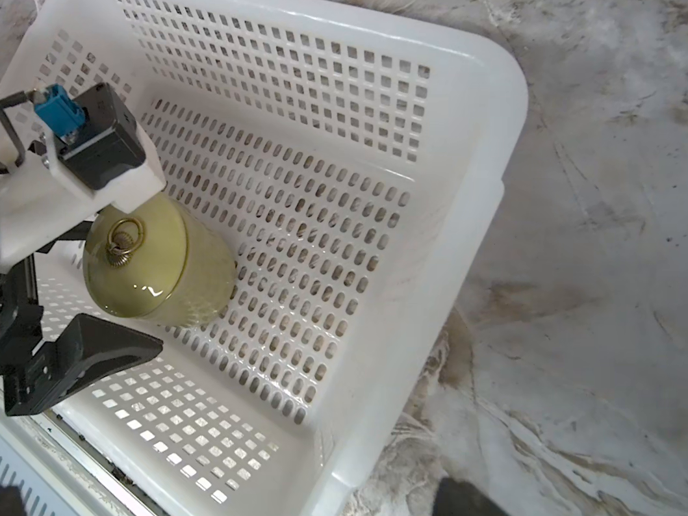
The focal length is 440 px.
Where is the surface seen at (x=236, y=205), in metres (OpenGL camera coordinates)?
(-0.089, 0.040, -0.347)

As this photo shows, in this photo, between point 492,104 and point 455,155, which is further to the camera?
point 455,155

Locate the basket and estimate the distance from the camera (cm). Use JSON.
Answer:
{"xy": [487, 152], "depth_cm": 22.1}

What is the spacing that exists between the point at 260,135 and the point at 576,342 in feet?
0.818

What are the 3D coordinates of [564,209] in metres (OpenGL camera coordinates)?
(0.130, 0.028, -0.315)

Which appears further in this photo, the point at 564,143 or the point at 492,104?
the point at 564,143

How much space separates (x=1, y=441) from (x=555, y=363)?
0.444 m

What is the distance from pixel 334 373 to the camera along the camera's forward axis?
12.03 inches

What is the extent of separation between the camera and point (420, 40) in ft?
0.784

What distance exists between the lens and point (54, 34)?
305 mm

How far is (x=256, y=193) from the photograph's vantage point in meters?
0.347

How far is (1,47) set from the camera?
0.450 m

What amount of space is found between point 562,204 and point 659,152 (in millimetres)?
56

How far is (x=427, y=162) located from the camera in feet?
1.005

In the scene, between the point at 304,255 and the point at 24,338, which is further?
the point at 304,255

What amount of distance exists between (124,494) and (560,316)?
0.329 meters

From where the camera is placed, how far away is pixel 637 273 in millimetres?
302

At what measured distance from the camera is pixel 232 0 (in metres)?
0.266
